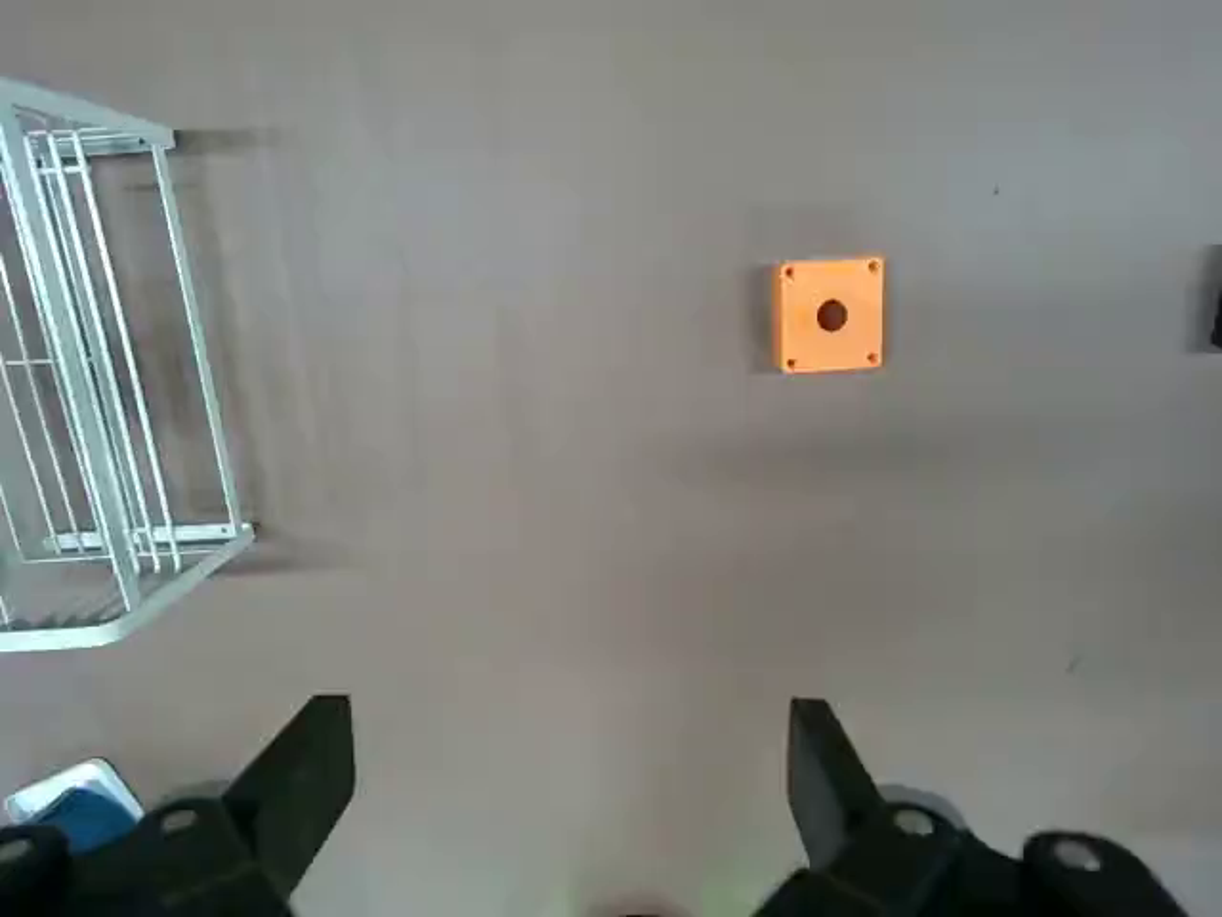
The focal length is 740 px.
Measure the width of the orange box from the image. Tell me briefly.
Approximately 77 mm.
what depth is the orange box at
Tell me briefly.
Roughly 522 mm.
